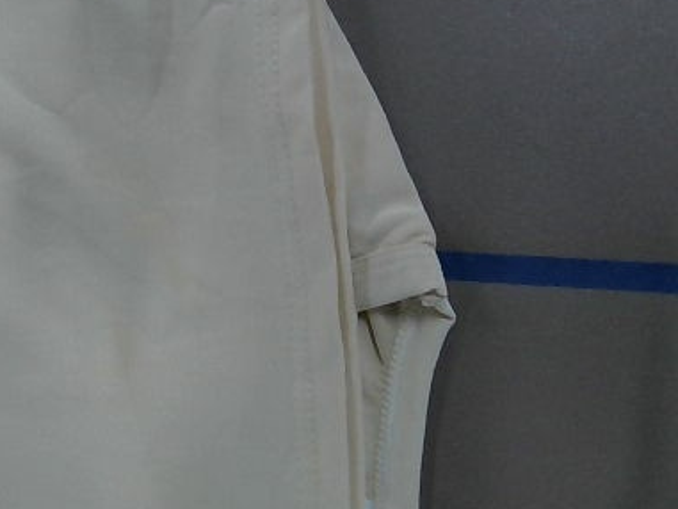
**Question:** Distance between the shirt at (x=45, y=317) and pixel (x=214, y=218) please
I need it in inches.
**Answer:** 2.8 in

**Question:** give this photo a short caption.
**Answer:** cream fabric garment on a grey surface

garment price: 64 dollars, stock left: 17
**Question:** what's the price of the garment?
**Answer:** 64 dollars

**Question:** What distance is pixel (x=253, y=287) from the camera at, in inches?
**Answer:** 11.3 in

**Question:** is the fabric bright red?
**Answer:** no, it's off-white

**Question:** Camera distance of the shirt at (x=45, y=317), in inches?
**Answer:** 11.5 in

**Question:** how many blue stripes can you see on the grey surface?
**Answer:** there is one blue stripe.

